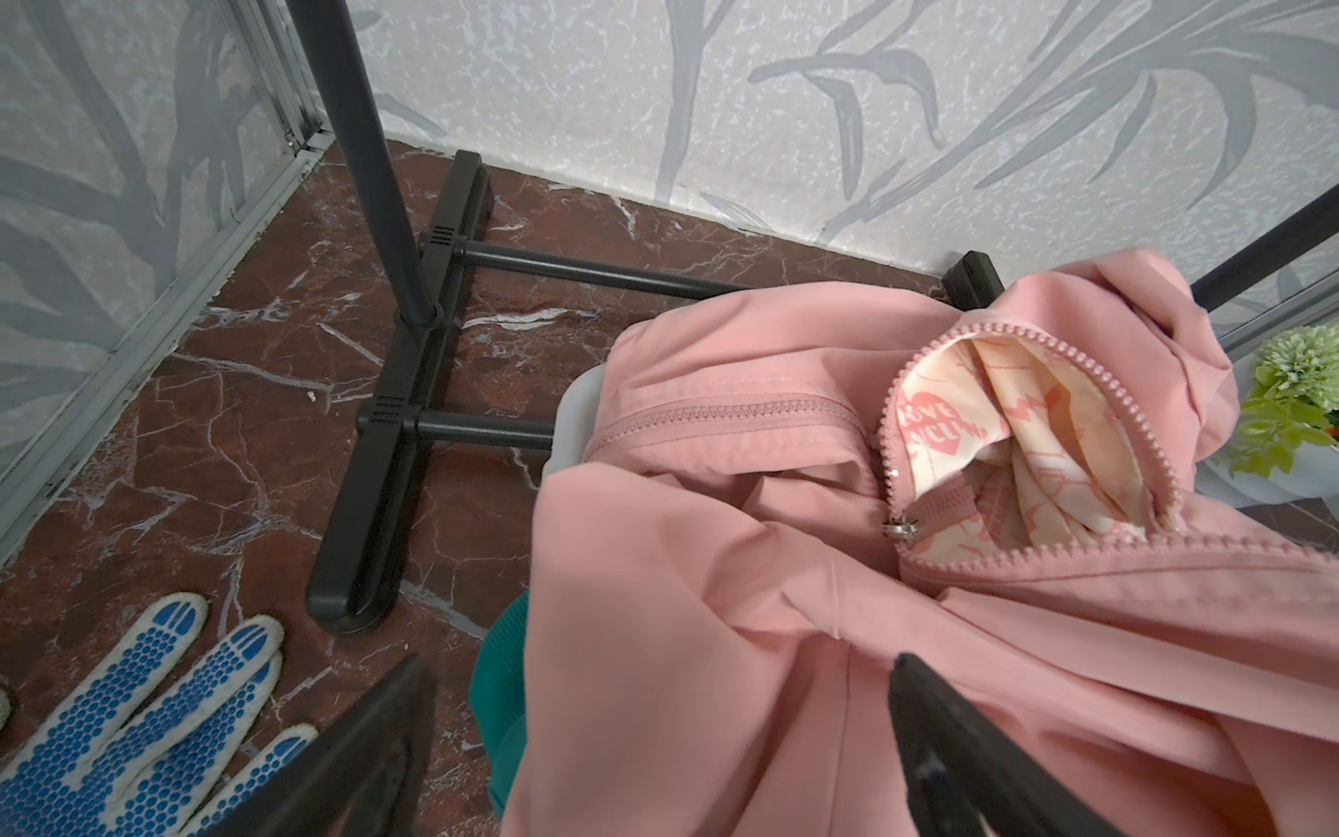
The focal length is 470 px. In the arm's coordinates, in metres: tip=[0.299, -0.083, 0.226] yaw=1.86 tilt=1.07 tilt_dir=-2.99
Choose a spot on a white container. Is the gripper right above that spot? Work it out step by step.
White container: at (577, 405)
Spot straight below the gripper: (576, 726)
Offset right in the image ~ -0.023 m
Offset up in the image ~ 0.127 m
Image right, in the arm's axes = (cos(yaw), sin(yaw)) = (cos(1.86), sin(1.86)) = (-0.285, 0.958)
Image up, in the arm's axes = (-sin(yaw), cos(yaw)) = (-0.958, -0.285)
Move = offset right * image right + offset up * image up = -0.023 * (-0.285, 0.958) + 0.127 * (-0.958, -0.285) = (-0.115, -0.058) m
Goal = tip + move = (0.299, -0.083) + (-0.115, -0.058) = (0.184, -0.141) m
Length of the move = sqrt((-0.115)**2 + (-0.058)**2) = 0.129 m
Lined up (within 0.02 m)? 0.129 >= 0.02, so no
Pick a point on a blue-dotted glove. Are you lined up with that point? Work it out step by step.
Blue-dotted glove: at (130, 725)
Spot straight below the gripper: (576, 726)
Offset right in the image ~ -0.213 m
Offset up in the image ~ -0.002 m
Image right, in the arm's axes = (cos(yaw), sin(yaw)) = (cos(1.86), sin(1.86)) = (-0.285, 0.958)
Image up, in the arm's axes = (-sin(yaw), cos(yaw)) = (-0.958, -0.285)
Move = offset right * image right + offset up * image up = -0.213 * (-0.285, 0.958) + (-0.002) * (-0.958, -0.285) = (0.063, -0.203) m
Goal = tip + move = (0.299, -0.083) + (0.063, -0.203) = (0.362, -0.286) m
Length of the move = sqrt(0.063**2 + (-0.203)**2) = 0.213 m
Lined up (within 0.02 m)? 0.213 >= 0.02, so no
